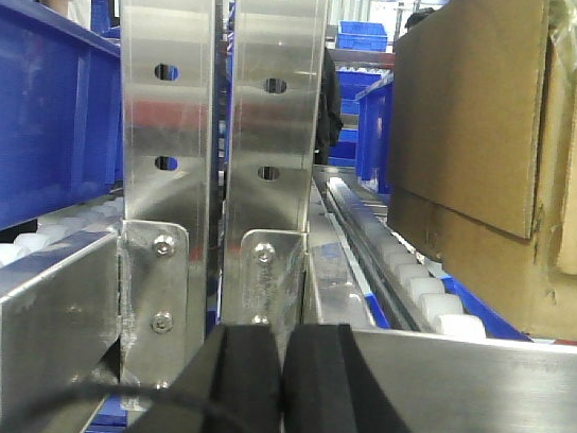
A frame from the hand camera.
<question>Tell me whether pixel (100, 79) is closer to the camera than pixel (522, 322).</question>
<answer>No</answer>
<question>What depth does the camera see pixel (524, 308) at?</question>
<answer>About 0.280 m</answer>
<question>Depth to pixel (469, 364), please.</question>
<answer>About 0.193 m</answer>
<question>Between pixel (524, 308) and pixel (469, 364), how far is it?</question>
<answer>About 0.104 m</answer>
